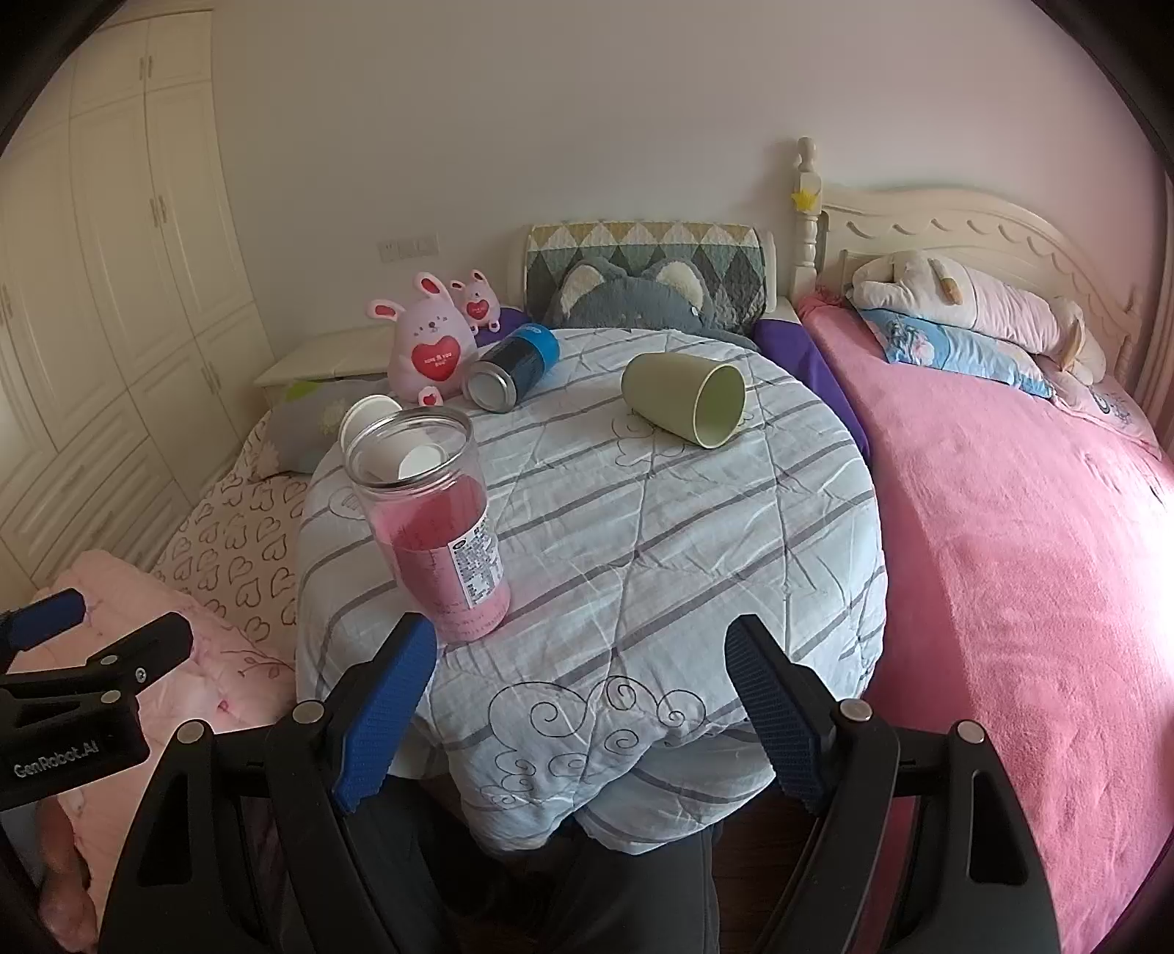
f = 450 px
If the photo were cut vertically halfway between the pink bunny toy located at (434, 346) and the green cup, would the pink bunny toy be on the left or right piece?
left
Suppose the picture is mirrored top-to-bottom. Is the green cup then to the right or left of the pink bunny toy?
right
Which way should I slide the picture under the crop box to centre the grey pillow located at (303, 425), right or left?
right
